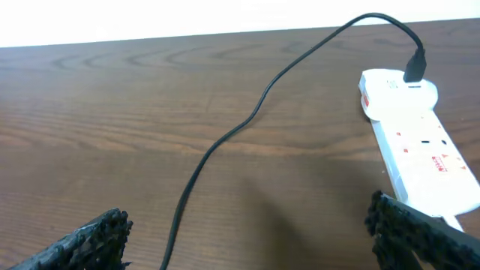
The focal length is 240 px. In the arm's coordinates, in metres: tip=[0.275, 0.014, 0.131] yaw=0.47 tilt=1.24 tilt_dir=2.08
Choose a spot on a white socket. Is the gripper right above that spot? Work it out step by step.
White socket: at (420, 142)
Spot straight below the gripper: below the image
Error right in the image ≈ 0.176 m
Error up in the image ≈ 0.128 m
Image right, in the arm's axes = (cos(yaw), sin(yaw)) = (cos(0.47), sin(0.47)) = (0.892, 0.453)
Image up, in the arm's axes = (-sin(yaw), cos(yaw)) = (-0.453, 0.892)
Move = error right × image right + error up × image up = 0.176 × (0.892, 0.453) + 0.128 × (-0.453, 0.892) = (0.099, 0.194) m
Goal = tip + move = (0.275, 0.014) + (0.099, 0.194) = (0.374, 0.208) m
Distance to move = √(0.099² + 0.194²) = 0.218 m
Lined up (within 0.02 m)? 0.218 ≥ 0.02, so no
